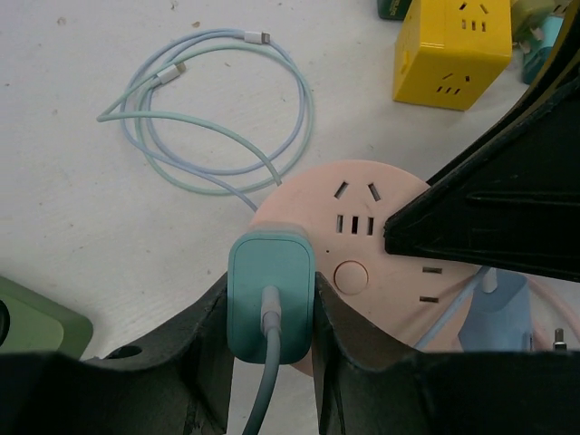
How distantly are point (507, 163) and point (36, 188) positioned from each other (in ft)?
0.931

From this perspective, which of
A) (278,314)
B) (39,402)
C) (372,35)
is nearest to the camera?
(39,402)

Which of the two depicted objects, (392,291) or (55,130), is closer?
(392,291)

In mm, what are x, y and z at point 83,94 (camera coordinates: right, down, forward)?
(-162, -96, 267)

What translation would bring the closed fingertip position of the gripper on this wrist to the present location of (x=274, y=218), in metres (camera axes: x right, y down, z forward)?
(-0.001, -0.025, 0.004)

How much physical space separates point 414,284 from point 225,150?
0.167m

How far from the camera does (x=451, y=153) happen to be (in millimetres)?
261

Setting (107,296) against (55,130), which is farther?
(55,130)

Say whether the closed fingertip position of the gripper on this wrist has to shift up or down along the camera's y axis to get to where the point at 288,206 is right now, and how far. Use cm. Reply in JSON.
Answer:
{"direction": "up", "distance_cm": 3.1}

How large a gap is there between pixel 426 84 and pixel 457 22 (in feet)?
0.134

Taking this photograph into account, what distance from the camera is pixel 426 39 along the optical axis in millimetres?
217

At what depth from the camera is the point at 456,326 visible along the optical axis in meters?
0.155

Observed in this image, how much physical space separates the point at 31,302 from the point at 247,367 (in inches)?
5.25

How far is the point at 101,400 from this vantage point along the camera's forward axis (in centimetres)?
4.4

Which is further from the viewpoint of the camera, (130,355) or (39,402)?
(130,355)

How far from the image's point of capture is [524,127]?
0.111m

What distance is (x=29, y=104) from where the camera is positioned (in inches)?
10.36

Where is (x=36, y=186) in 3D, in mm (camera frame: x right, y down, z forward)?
(-183, -24, 246)

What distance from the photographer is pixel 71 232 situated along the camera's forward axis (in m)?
0.238

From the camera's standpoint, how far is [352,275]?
152mm

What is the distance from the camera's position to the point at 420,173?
0.841ft

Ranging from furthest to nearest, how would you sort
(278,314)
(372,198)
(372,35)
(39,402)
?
(372,35) → (372,198) → (278,314) → (39,402)

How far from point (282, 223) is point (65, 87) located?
0.231 meters

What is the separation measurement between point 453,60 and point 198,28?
198 millimetres

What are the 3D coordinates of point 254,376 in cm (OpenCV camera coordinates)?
(-2.6, 9.6, 21.7)

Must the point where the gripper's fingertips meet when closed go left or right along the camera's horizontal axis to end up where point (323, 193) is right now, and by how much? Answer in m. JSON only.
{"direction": "right", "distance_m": 0.020}

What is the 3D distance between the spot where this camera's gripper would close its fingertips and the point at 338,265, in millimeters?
27
